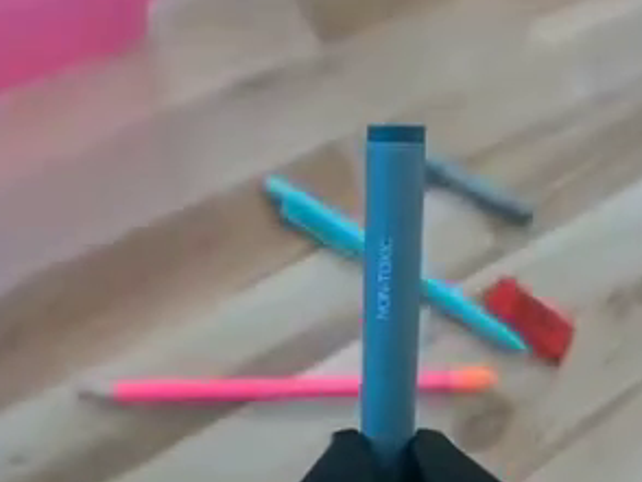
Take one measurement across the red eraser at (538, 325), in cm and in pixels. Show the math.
True size ≈ 4.9 cm
Edge pixels: (495, 284), (566, 351)
Apparent size = √((566 - 495)² + (351 - 284)²) = 98 px
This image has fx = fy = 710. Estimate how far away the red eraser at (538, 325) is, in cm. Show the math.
Distance from the camera = focal length · true size / apparent size = 710 · 4.9 / 98 = 35.5 cm
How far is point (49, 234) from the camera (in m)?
0.29
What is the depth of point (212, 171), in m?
0.32
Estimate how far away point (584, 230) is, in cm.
36.9
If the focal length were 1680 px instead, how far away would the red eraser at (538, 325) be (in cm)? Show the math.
Distance from the camera = focal length · true size / apparent size = 1680 · 4.9 / 98 = 84.0 cm
